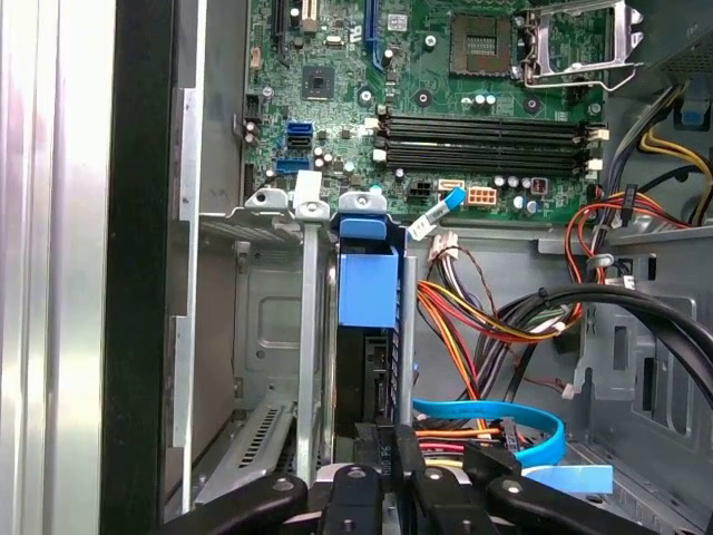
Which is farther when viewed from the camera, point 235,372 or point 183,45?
point 235,372

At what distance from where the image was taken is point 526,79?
0.300 m

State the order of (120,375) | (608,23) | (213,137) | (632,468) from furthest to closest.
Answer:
(608,23) > (632,468) > (213,137) > (120,375)

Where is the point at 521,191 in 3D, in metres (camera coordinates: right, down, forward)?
(0.114, -0.057, 0.303)

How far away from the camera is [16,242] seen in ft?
1.024

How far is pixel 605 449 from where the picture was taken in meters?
0.291

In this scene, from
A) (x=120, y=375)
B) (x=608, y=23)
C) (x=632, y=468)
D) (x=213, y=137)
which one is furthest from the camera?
(x=608, y=23)

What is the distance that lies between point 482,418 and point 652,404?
0.616 feet

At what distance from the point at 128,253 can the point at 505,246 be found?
0.819ft

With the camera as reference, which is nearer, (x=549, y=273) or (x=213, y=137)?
(x=213, y=137)

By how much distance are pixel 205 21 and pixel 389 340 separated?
13.0 centimetres

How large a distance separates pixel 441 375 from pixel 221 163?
205mm

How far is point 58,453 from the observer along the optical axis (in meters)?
0.315

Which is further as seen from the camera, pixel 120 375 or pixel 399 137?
pixel 399 137

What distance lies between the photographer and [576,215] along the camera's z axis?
28.8 cm

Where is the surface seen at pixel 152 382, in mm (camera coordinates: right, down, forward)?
(-66, 36, 142)

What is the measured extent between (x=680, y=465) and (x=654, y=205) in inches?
5.83

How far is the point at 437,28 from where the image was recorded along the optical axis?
0.992 ft

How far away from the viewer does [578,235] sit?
0.952 feet

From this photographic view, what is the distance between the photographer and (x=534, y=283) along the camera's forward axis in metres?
0.316

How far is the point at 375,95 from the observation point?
30.2cm

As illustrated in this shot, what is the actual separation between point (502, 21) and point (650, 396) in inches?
11.14

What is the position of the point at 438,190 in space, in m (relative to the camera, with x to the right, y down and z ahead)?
(0.055, -0.056, 0.296)
